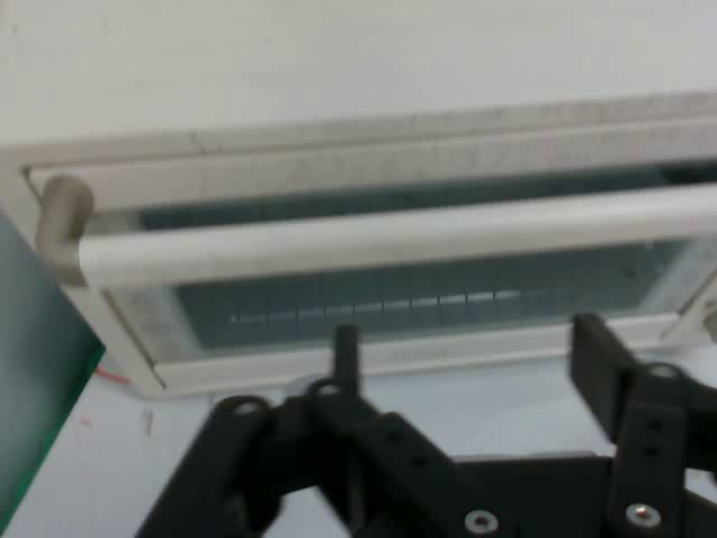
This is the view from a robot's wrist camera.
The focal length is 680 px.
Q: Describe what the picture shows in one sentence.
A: A black robot gripper is in front of a white appliance-like door with a dark glass window and a long pale bar handle across it.
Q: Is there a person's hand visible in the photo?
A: No, there isn't.
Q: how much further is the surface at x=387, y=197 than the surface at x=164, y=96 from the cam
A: ~6.1 cm
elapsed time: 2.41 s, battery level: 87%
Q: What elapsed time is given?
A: The elapsed time given is 2.41 s.
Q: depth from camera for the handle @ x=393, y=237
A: ~29.1 cm
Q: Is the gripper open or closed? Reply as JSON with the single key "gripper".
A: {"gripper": "open"}
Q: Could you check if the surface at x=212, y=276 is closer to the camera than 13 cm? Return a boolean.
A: false
